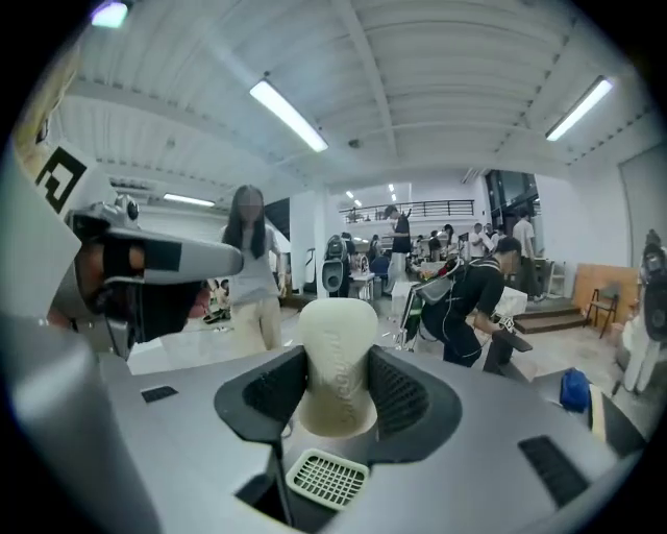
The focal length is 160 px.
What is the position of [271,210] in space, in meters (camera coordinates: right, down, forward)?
(-2.127, -1.955, 4.702)

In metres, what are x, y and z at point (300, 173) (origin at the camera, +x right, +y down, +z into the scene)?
(-0.802, -2.120, 3.089)

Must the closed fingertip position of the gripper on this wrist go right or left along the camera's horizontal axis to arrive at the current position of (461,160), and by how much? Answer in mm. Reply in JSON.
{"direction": "right", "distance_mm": 2220}

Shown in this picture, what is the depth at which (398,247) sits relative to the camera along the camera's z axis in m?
2.792

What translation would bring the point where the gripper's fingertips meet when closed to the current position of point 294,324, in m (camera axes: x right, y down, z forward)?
(-0.802, 0.968, 2.727)

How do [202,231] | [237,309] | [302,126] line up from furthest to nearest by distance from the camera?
1. [202,231]
2. [302,126]
3. [237,309]

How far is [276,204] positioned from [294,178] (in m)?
1.781

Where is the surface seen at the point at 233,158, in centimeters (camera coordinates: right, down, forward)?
(-189.2, -206.3, 222.3)

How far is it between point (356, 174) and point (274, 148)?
1.595 meters

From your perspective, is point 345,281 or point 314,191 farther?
point 314,191

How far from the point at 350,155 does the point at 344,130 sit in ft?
2.139

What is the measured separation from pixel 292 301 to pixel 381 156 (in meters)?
3.825

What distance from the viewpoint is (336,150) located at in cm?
238.8

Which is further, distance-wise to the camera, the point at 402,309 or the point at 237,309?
the point at 402,309

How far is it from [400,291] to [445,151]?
8.931 ft

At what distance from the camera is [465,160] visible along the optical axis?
6.623 feet

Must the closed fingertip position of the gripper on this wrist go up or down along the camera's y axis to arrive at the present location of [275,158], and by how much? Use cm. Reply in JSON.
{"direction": "up", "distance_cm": 212.4}

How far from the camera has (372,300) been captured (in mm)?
3138

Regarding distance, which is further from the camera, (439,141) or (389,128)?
(439,141)

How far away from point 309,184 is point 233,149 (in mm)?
1721

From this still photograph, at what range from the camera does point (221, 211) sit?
427.1 centimetres

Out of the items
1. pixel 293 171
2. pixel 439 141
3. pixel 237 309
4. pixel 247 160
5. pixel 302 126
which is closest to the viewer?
pixel 237 309

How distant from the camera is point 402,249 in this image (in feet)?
9.068

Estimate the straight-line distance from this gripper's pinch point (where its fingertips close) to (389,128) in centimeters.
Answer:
249.5

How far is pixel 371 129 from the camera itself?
1.855 m

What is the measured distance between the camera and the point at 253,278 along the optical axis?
1001 millimetres

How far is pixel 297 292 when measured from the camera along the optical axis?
13.401ft
